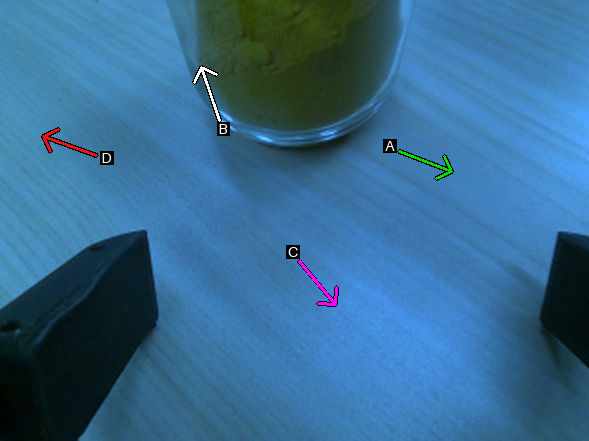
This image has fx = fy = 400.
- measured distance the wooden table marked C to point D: 134 mm
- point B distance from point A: 96 mm
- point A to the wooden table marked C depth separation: 21 mm
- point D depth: 164 mm
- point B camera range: 133 mm
